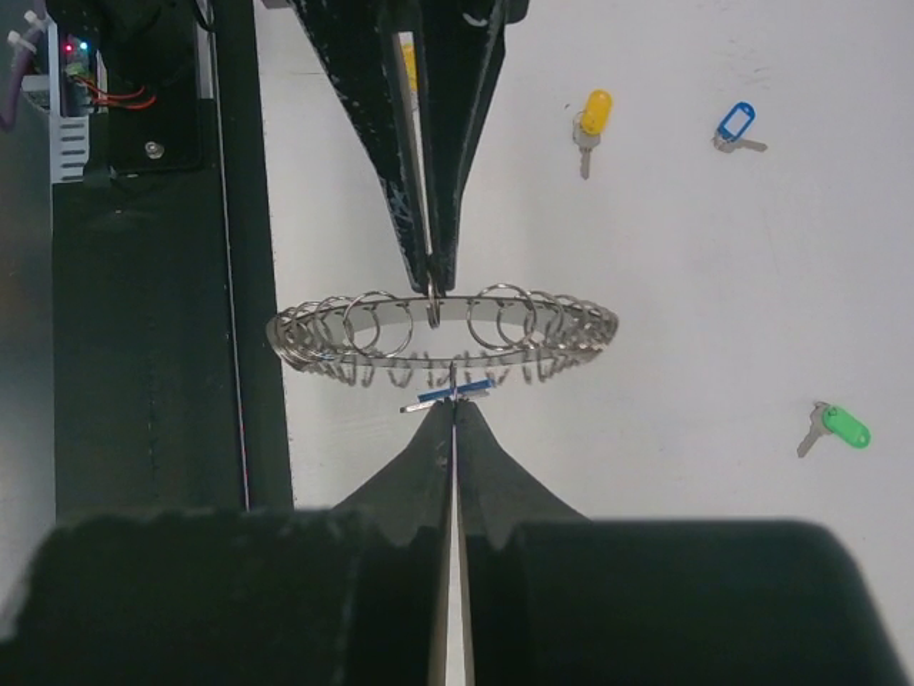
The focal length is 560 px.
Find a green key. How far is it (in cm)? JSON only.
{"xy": [839, 420], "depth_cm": 48.2}
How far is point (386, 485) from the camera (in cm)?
9.0
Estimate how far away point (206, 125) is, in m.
0.459
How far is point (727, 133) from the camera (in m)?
0.519
